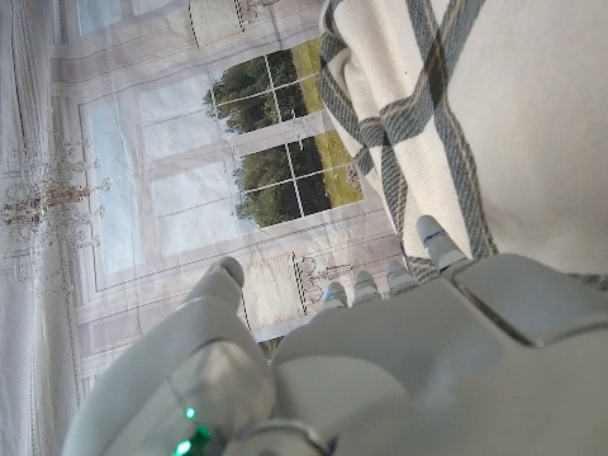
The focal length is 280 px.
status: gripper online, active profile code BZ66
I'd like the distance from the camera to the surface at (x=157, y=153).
62 centimeters.

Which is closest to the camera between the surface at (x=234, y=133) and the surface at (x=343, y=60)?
The surface at (x=343, y=60).

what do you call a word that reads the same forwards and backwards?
it's called a palindrome, like "level".

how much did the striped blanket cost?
i can't tell its price from a photo.

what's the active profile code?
BZ66

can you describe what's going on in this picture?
a pale grey robot hand with green lights reaches into the view from the bottom. behind it is a wrinkled backdrop printed with tall windows, trees and a chandelier, and the picture looks tilted sideways. a cream blanket with dark grey stripes is bunched up on the right.

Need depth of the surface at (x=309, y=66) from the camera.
60 centimeters.

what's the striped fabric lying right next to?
the backdrop with the printed windows

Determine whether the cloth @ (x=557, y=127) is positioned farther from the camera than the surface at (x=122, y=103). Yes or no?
No.

